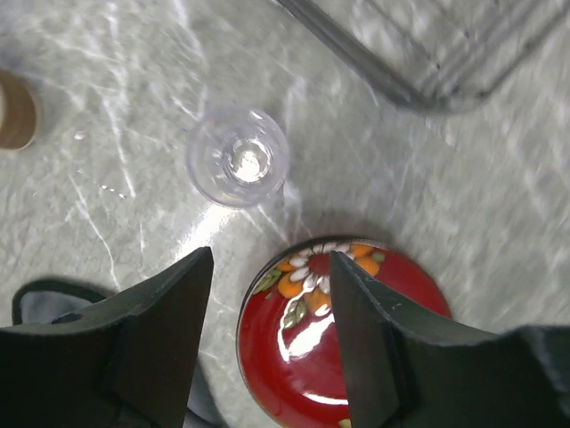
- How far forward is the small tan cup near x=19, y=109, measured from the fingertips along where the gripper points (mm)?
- 141 mm
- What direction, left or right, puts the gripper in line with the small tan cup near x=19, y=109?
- left
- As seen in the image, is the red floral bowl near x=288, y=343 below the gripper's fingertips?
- yes
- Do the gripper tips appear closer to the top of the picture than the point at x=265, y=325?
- yes
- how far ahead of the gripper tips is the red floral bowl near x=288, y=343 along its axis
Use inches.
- 0.5 in
